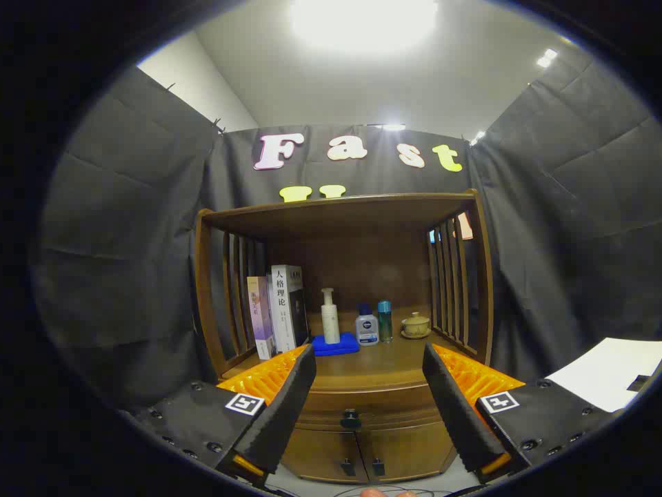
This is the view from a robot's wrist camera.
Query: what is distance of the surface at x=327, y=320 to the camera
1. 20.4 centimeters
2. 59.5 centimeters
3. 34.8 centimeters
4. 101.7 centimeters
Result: 2. 59.5 centimeters
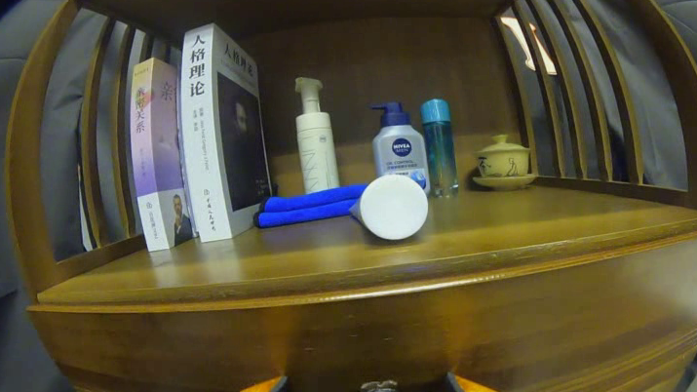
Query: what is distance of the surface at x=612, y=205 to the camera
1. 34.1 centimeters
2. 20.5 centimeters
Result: 2. 20.5 centimeters
